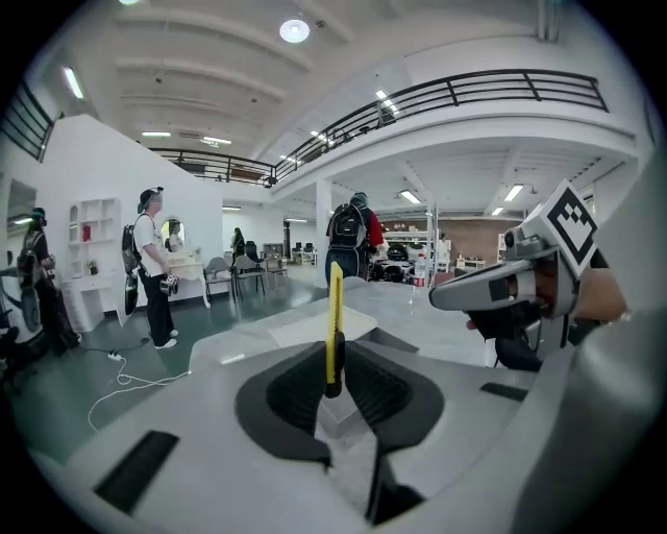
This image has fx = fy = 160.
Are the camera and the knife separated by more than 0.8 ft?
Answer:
nope
